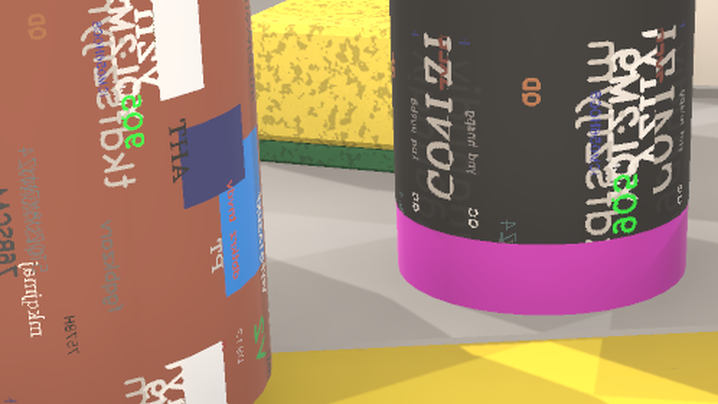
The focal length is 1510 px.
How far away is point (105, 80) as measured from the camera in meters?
0.217

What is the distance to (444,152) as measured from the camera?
0.985 ft

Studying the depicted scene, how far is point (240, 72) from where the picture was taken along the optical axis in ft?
0.790

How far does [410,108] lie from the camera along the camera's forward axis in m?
0.306

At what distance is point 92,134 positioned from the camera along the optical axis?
21.8cm

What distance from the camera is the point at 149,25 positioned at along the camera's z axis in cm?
21.9

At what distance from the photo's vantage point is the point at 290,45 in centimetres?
39.6
